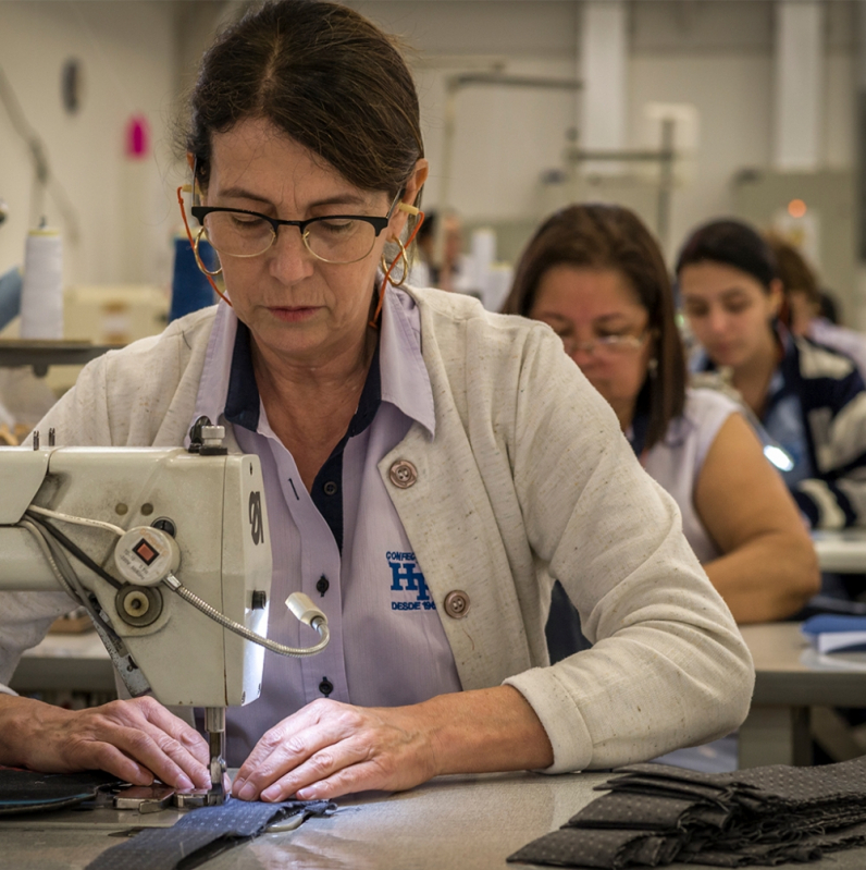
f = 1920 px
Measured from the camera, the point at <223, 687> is 130 cm away.
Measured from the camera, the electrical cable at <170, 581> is 129 cm away.
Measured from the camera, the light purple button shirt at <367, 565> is 151 cm away.
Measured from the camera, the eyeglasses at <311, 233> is 143 cm away.
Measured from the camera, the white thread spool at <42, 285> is 199 cm away.
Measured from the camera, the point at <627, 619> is 143 cm away.
